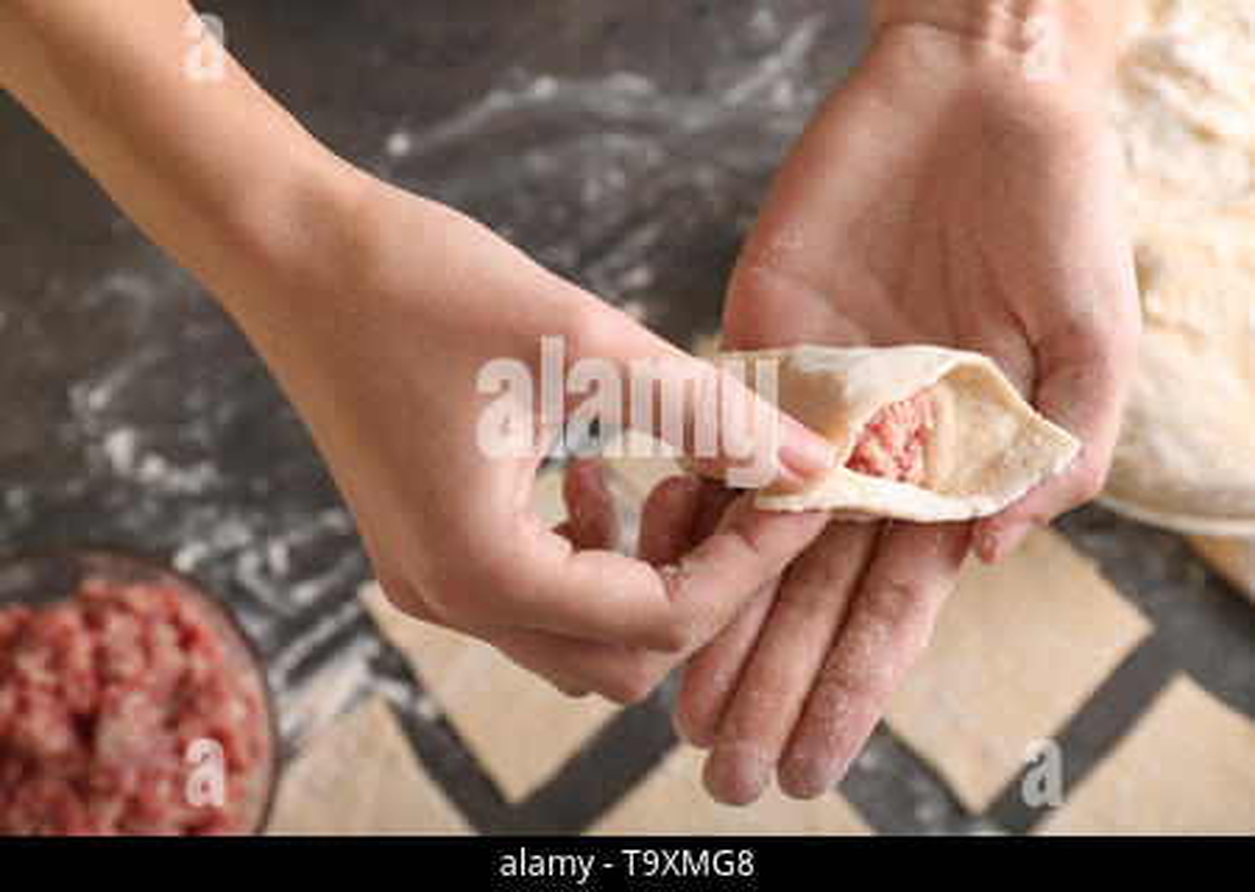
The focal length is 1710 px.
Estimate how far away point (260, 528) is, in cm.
55.9
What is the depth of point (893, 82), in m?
0.487
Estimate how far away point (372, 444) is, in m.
0.381
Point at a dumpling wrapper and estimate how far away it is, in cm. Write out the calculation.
Pixel: (955, 447)
Edge pixels: (715, 360), (1069, 461)
Apparent span = √((1069 − 715)² + (461 − 360)²) = 368 px
Real span ≈ 9.0 cm
Distance from the camera = focal length × real span / apparent span = 1710 × 9.0 / 368 = 41.8 cm
